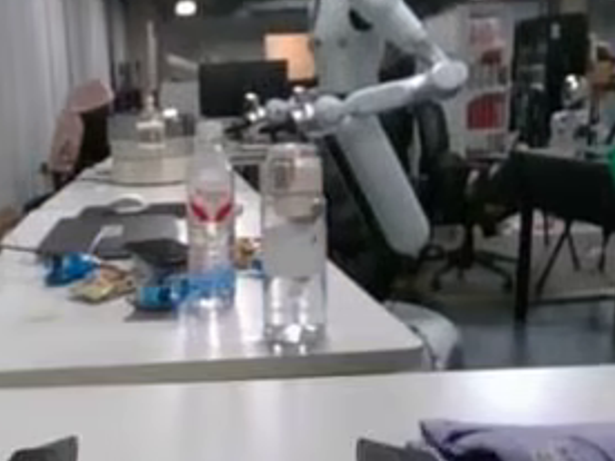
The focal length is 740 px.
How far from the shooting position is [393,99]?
215.0 cm

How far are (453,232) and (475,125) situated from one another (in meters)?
1.333

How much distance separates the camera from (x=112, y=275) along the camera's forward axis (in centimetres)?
99.8

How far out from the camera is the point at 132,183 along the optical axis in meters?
2.279

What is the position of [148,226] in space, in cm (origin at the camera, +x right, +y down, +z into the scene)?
(-32.8, -0.9, 147.1)

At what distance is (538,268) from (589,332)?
2.856 feet

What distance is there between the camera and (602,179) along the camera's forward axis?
9.132ft

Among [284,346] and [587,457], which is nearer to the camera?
[587,457]

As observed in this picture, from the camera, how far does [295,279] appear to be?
779 mm

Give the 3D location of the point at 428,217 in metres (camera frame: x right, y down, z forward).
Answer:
(0.611, -0.062, 4.074)

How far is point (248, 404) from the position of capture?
62.4cm

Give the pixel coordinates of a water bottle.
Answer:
(293, 241)

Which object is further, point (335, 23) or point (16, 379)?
point (335, 23)

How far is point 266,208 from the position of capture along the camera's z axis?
0.788 m

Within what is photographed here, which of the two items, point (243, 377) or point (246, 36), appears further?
point (246, 36)

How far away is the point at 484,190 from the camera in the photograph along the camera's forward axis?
375.0cm

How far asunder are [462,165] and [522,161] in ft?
2.618

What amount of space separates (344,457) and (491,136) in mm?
5243
